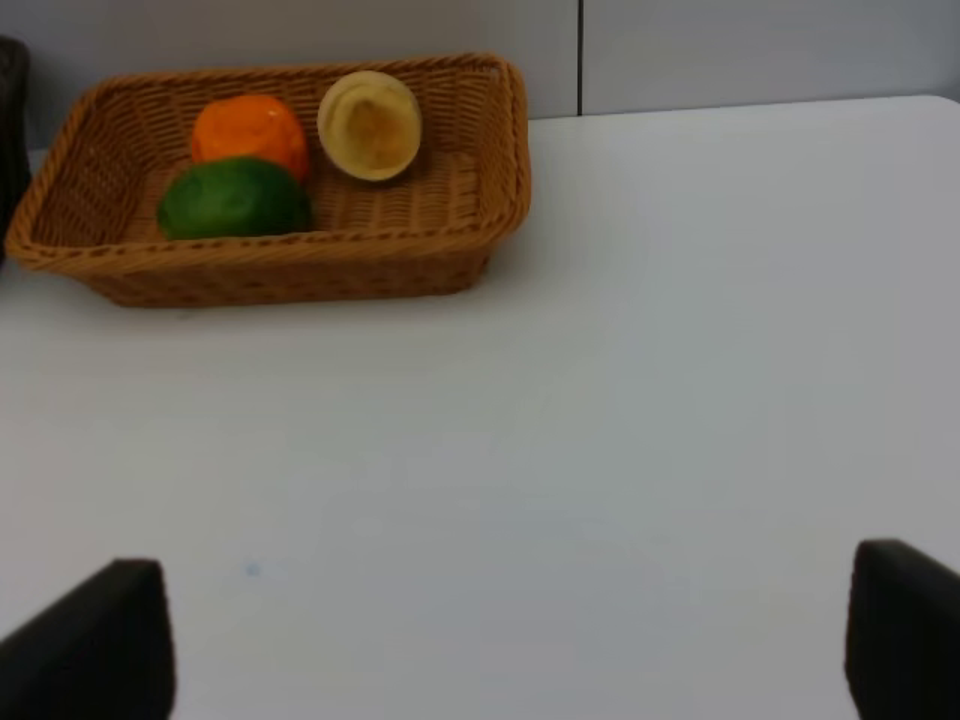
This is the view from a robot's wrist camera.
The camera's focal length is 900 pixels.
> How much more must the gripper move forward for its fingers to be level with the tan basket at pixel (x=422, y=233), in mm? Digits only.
372
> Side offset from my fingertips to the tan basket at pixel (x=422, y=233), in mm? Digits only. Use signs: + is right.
-32
